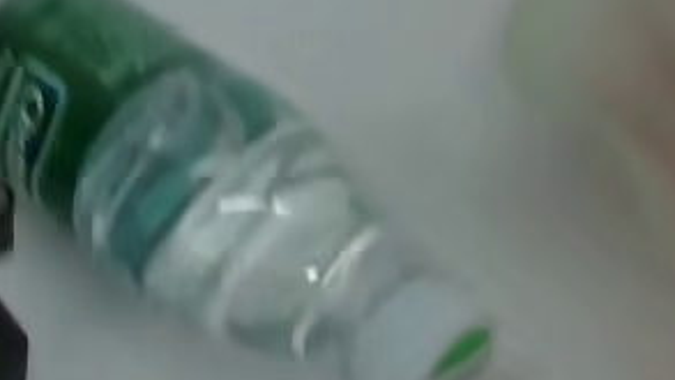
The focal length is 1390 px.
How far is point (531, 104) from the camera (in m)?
0.384
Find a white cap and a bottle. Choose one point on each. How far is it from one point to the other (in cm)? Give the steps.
White cap: at (427, 339), depth ≈ 29.3 cm
Bottle: at (185, 173), depth ≈ 31.7 cm
Gap in the image plane ≈ 6.3 cm
Depth gap = 31.7 − 29.3 = 2.4 cm
Total distance = √(gap in the image plane² + depth gap²) = √(6.3² + 2.4²) = 6.7 cm
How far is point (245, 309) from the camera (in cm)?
31.7
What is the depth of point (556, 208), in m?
0.360
